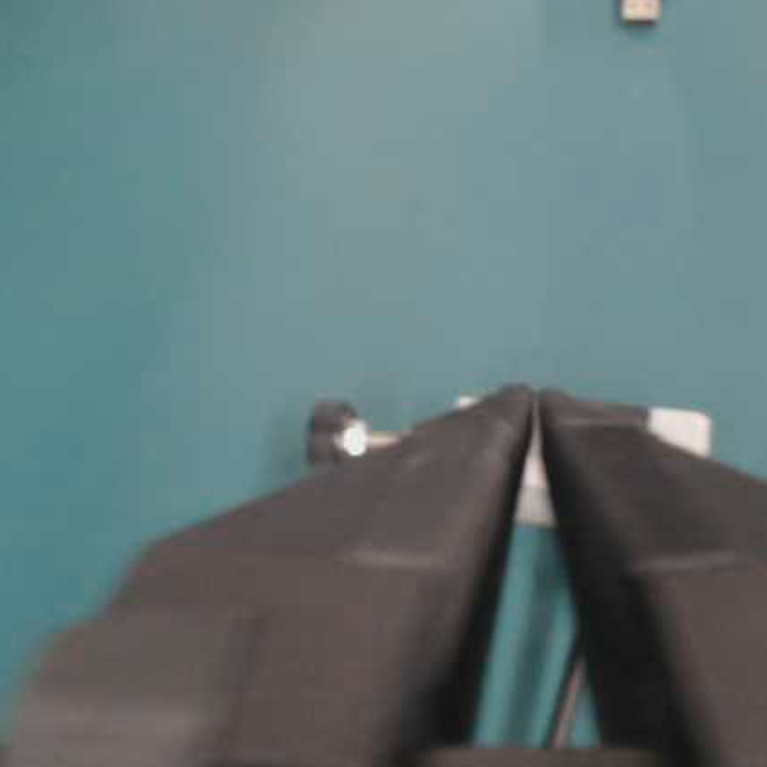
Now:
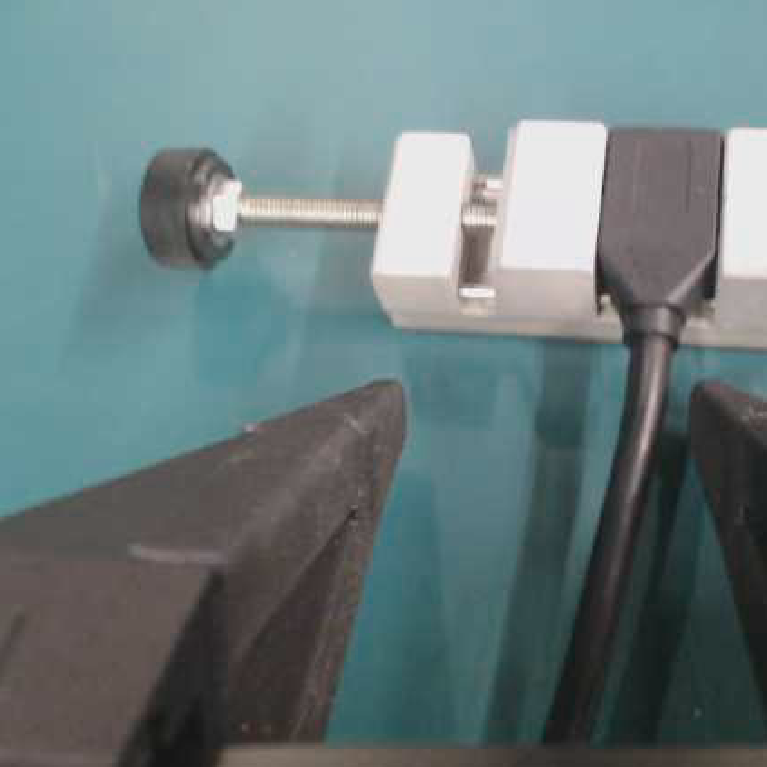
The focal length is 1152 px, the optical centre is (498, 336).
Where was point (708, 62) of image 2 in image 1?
[639, 351]
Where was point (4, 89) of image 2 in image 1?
[196, 343]
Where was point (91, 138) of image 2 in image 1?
[255, 379]
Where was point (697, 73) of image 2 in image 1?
[633, 358]
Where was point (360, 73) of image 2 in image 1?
[426, 346]
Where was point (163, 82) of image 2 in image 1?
[300, 344]
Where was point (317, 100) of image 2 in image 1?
[398, 362]
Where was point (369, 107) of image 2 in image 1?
[431, 369]
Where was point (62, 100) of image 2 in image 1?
[235, 353]
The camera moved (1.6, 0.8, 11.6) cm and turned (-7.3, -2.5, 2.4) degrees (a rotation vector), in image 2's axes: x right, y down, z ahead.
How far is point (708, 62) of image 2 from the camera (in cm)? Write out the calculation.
Match in image 1: (639, 351)
Lens distortion: small
With the camera's turn undone = (639, 351) rotated by (7.3, 2.5, -2.4) degrees = (689, 196)
Shift in y = 196 - 62 = 134 px
Pixels from centre = 196 - 336 = -140 px
Depth = (focal length · move down - pixels from centre · move ahead) / shift = (1152 · 0.8 - (-140) · 11.6) / 134 = (921.6 - (-1624)) / 134 = 2545.6 / 134 = 19.0 cm
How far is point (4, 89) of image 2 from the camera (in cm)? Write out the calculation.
Match in image 1: (196, 343)
Lens distortion: small
With the camera's turn undone = (196, 343) rotated by (7.3, 2.5, -2.4) degrees = (245, 208)
Shift in x = 245 - 4 = 241 px
Pixels from centre = 245 - 498 = -253 px
Depth = (focal length · move right - pixels from centre · move ahead) / shift = (1152 · 1.6 - (-253) · 11.6) / 241 = (1843.2 - (-2934.8)) / 241 = 4778 / 241 = 19.8 cm
